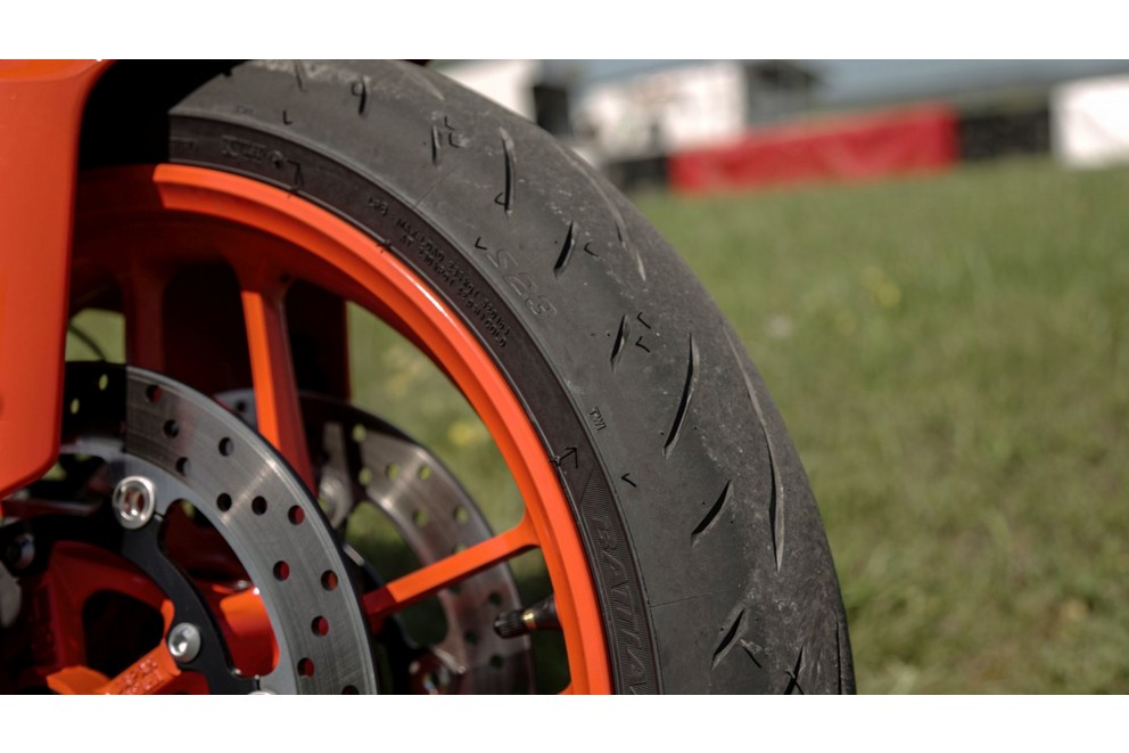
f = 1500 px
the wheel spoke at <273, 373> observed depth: 71.2 centimetres
